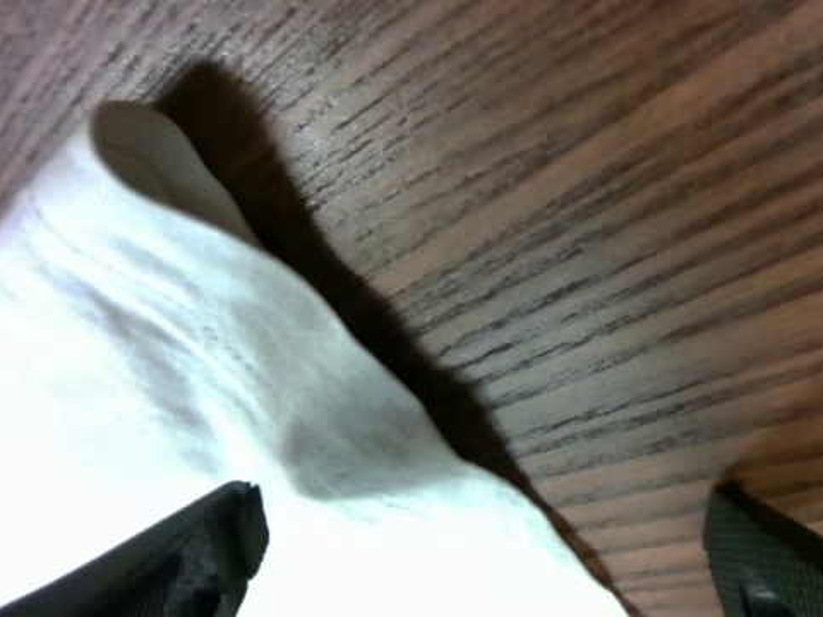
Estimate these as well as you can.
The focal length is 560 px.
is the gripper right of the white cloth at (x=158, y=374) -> Yes.
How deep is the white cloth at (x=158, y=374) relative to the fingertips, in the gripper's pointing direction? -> Looks like 11 mm.
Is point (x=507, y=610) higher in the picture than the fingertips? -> No.
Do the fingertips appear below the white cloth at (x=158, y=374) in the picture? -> Yes.
